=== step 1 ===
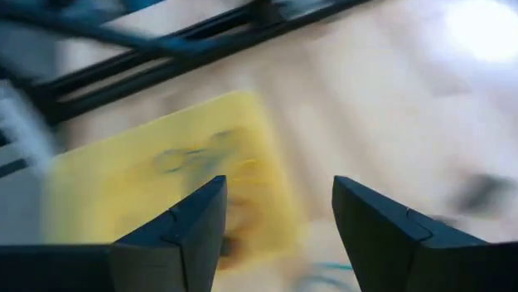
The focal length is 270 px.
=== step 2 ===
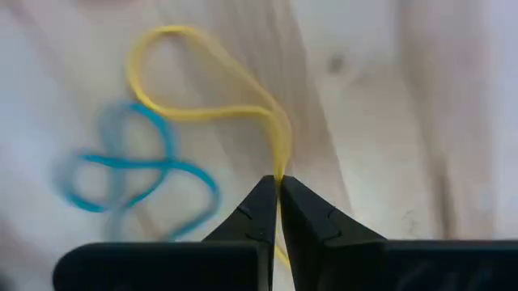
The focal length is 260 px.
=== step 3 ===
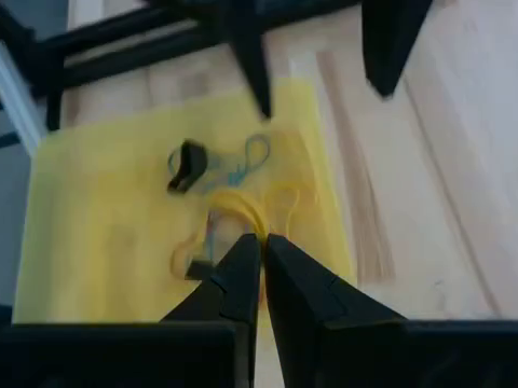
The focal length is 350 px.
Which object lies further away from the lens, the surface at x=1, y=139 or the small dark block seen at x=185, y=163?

surface at x=1, y=139

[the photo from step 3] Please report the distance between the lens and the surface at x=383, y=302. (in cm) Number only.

27.8

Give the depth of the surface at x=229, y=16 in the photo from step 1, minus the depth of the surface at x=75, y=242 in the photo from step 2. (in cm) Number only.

31.7

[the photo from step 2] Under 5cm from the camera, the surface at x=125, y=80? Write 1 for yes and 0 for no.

0

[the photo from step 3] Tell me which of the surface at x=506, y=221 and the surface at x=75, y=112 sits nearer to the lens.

surface at x=506, y=221

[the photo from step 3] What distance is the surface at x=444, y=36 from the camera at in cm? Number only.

35.0

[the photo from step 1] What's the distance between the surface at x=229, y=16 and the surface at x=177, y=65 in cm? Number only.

12.2

